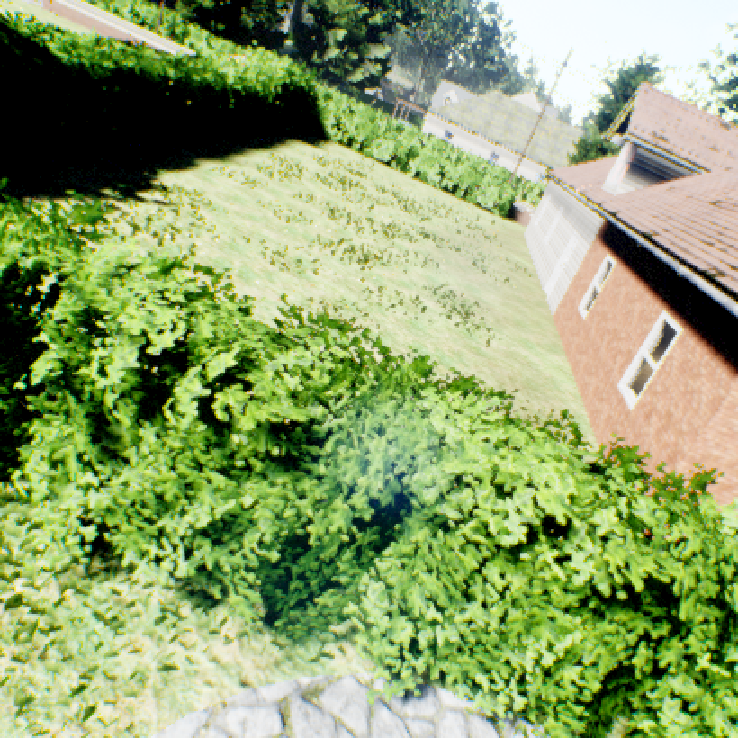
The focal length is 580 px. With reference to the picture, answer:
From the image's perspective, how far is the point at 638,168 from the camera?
630 inches

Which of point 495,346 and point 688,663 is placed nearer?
point 688,663

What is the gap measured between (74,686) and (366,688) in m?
1.98

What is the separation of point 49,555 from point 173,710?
1378mm

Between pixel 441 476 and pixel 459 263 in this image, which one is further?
pixel 459 263

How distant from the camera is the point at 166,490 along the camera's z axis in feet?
13.5

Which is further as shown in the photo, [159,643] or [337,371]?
[159,643]

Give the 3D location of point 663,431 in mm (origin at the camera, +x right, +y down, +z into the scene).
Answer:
(4270, 887, 7915)

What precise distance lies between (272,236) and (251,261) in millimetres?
2158

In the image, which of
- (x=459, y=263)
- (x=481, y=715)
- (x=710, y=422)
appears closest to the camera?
(x=481, y=715)

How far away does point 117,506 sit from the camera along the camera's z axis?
4176mm

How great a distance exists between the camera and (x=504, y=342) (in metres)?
13.1

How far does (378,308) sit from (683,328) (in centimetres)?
586

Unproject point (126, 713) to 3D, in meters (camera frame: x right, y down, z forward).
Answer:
(-1.49, 2.16, 3.90)

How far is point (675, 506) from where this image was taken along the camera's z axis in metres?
4.34

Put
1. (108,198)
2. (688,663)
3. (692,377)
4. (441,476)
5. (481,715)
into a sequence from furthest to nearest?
1. (108,198)
2. (692,377)
3. (481,715)
4. (688,663)
5. (441,476)

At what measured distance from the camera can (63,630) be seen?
4229 mm

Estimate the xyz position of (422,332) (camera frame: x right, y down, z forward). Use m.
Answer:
(1.14, -0.78, 11.72)

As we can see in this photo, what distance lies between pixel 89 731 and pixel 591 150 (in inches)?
1279

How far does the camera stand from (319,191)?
1995cm

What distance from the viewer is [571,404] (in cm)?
1127

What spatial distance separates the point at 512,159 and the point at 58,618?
58.3 meters

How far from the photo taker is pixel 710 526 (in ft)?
13.6
